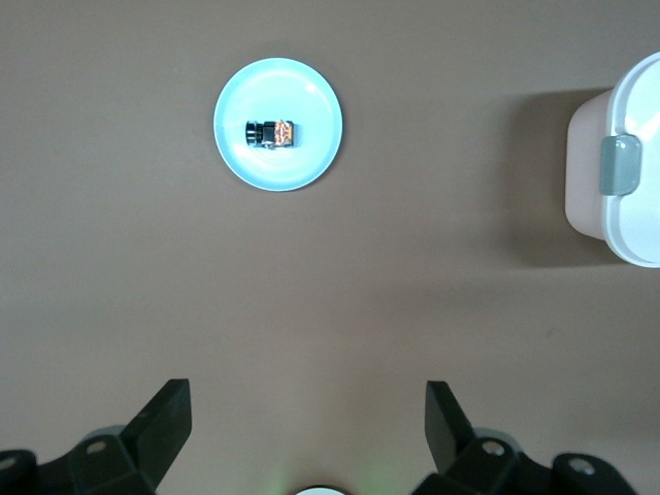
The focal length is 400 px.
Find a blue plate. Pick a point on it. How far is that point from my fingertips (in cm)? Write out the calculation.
Where the fingertips would meet: pixel (308, 403), depth ≈ 16.4 cm
Blue plate: pixel (273, 88), depth ≈ 57.6 cm
Forward = object depth - fingertip depth = 57.6 - 16.4 = 41.2 cm
Right of the fingertips ≈ -7.6 cm
Down from the fingertips ≈ -29.9 cm
Distance = √(forward² + right² + down²) = √(41.2² + (-7.6)² + (-29.9)²) = 51.5 cm
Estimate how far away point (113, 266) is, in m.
0.636
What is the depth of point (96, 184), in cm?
61.4
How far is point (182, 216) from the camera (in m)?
0.618
